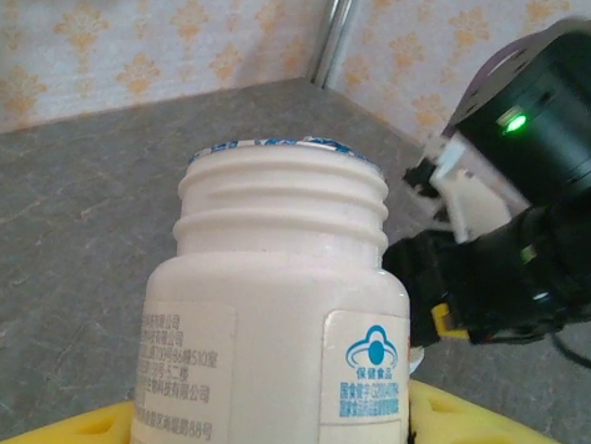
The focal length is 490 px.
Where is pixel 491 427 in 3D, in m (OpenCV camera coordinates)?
(0.028, 0.030, 0.072)

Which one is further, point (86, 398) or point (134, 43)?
point (134, 43)

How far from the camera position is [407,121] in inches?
30.67

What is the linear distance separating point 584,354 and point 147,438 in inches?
19.71

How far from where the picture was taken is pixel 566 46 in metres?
0.210

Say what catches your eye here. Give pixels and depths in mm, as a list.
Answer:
- white bottle (278,346): 62 mm

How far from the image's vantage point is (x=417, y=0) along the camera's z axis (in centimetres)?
71.2

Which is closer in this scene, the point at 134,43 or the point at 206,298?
the point at 206,298

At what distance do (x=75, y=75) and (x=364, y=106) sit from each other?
1.517ft

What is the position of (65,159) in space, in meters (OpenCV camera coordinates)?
(-0.232, -0.064, 0.478)

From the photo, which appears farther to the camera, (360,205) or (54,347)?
(54,347)

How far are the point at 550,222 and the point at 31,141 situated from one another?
1.536 feet

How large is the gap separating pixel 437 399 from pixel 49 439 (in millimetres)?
61

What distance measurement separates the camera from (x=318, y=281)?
0.214ft

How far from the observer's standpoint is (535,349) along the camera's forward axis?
453mm

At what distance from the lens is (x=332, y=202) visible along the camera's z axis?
0.073 meters

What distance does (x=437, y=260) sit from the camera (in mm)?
288

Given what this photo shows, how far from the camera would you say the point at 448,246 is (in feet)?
0.978
